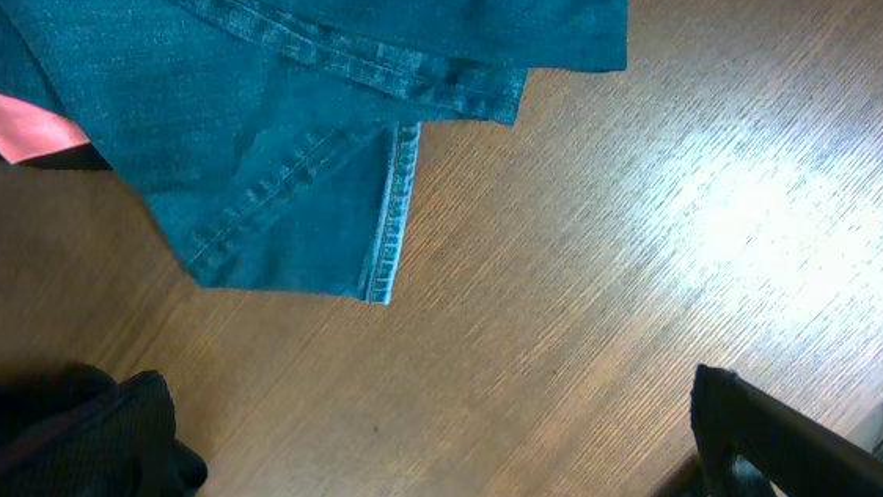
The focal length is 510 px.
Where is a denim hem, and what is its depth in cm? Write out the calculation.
Pixel: (390, 238)
Opposite edges: (376, 303), (412, 124)
Span in pixels = sqrt((412 - 376)**2 + (303 - 124)**2) = 183 px
True span ~ 10.3 cm
Depth = focal length * true span / span in pixels = 510 * 10.3 / 183 = 28.7 cm
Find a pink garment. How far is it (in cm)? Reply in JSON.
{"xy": [22, 129], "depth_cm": 23.5}
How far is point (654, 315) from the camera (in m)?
0.304
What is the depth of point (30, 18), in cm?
18.7
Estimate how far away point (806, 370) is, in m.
0.309
